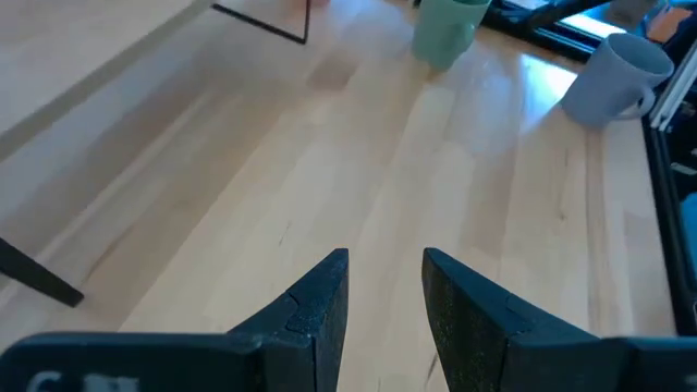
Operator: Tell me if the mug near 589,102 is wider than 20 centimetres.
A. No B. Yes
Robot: A
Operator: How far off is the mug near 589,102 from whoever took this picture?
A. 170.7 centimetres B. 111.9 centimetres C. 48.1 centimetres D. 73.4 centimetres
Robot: C
